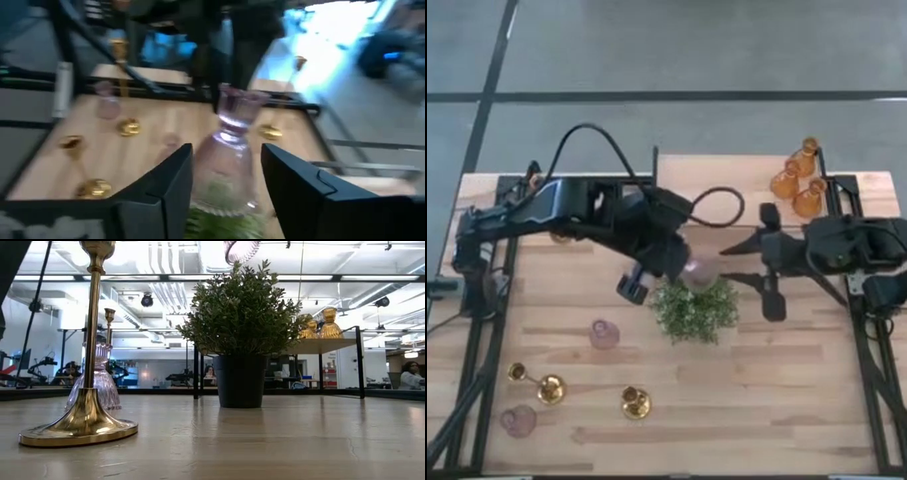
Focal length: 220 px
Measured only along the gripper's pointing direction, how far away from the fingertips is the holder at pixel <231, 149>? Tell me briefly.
Close to 0.046m.
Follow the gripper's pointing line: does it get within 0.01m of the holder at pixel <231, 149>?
no
